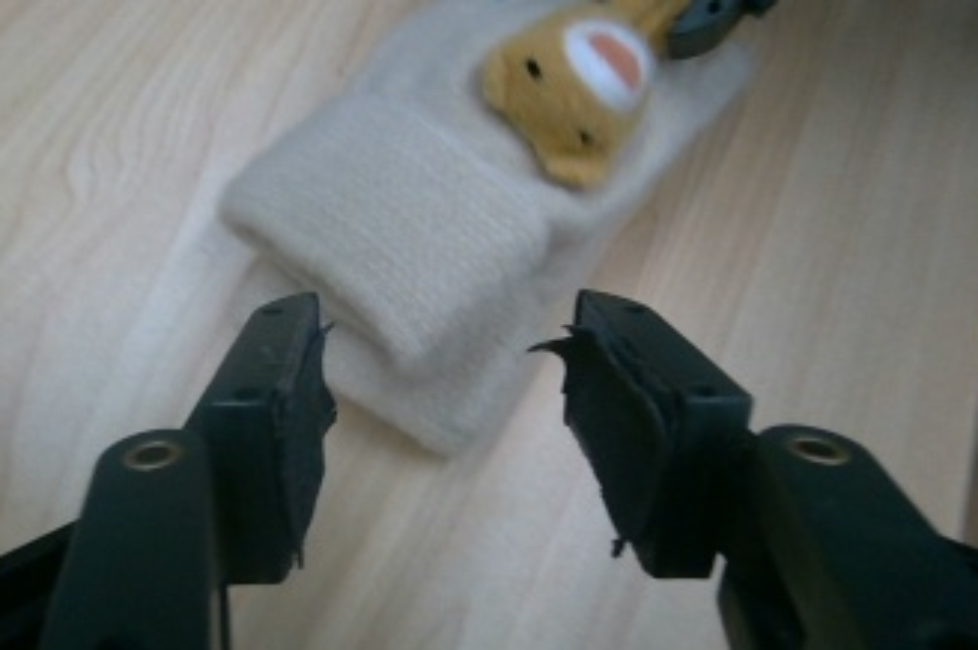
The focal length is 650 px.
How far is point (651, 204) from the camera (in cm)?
21.6
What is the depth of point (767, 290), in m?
0.210
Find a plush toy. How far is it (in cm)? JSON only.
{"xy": [570, 70], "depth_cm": 15.5}
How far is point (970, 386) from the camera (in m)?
0.209
